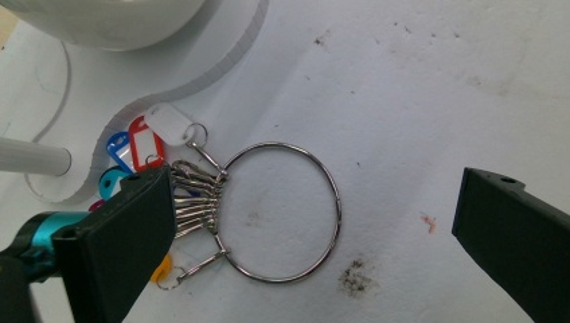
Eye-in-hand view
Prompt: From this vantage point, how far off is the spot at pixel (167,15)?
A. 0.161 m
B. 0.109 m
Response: A

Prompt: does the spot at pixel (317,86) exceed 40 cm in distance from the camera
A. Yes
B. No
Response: B

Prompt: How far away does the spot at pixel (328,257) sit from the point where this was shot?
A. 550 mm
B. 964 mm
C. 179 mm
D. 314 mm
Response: C

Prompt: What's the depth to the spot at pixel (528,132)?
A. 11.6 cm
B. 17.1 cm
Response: B

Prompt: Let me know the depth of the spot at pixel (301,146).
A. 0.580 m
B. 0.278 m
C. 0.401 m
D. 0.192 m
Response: D

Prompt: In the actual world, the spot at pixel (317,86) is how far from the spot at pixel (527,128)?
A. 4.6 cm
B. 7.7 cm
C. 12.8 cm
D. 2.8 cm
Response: C

